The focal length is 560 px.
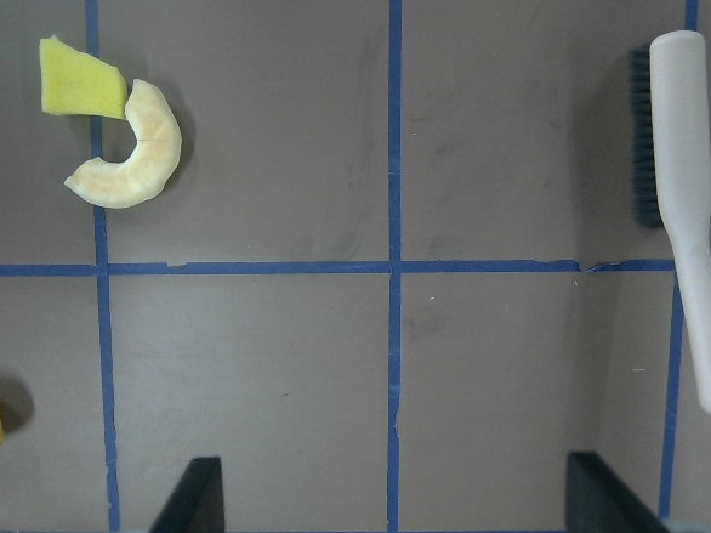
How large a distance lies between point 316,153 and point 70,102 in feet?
0.610

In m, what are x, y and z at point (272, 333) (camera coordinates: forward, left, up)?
(0.477, 0.071, -0.057)

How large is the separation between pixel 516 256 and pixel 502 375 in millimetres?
103

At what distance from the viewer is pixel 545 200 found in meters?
0.462

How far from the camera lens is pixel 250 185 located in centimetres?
46.2

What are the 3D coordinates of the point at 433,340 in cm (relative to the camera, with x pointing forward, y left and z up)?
(47.7, -6.6, -6.3)

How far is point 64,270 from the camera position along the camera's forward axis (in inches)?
18.55

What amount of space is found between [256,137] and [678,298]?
14.78 inches

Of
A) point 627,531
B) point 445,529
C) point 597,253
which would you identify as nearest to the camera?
point 627,531

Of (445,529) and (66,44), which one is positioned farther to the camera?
(445,529)

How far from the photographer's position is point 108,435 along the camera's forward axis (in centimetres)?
48.9

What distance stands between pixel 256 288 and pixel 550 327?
0.820 ft

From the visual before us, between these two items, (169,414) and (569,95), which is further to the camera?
(169,414)

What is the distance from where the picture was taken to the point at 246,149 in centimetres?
45.9

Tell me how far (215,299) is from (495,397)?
253mm

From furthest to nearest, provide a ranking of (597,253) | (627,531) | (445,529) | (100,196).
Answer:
(445,529), (597,253), (100,196), (627,531)

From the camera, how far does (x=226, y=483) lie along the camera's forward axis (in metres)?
0.494

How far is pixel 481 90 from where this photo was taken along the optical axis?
1.478ft

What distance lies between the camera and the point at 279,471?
0.492 metres

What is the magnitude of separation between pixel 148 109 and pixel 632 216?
398 mm

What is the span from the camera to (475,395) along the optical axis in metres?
0.483

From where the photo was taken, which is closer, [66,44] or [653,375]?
[66,44]

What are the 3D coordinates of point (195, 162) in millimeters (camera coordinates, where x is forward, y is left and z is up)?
(461, 131, 86)
